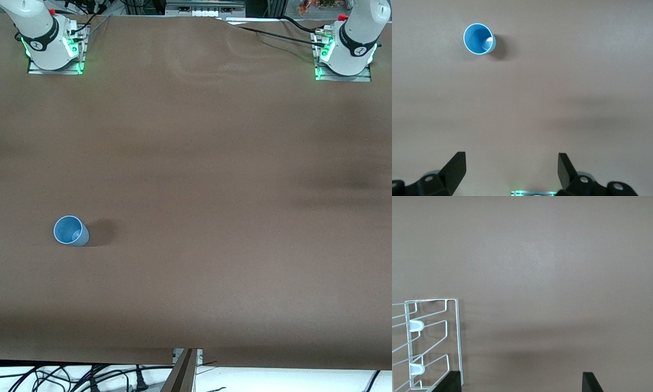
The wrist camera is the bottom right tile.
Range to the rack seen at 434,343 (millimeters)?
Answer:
534 mm
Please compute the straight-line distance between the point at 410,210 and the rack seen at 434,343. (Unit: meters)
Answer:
0.335 m
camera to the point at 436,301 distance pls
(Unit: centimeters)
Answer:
52.8 cm
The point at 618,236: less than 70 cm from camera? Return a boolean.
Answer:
True
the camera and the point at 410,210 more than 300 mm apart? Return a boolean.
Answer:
True
